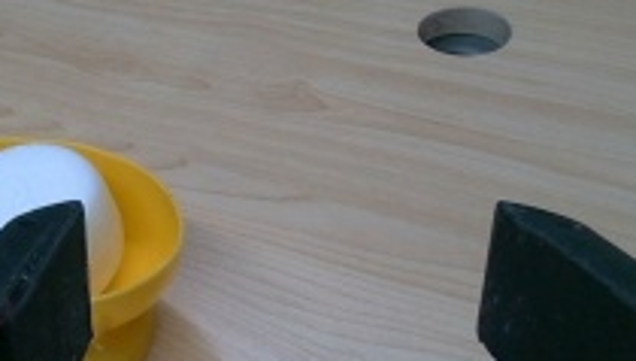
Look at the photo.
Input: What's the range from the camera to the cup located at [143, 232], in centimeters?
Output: 23.0cm
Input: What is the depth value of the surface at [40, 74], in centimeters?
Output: 37.9cm
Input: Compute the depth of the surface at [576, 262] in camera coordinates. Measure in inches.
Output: 3.3in
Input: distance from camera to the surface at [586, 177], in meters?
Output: 0.299m
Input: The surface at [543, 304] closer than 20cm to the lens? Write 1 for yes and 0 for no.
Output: 1
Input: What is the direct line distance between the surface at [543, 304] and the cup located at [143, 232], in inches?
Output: 6.6in
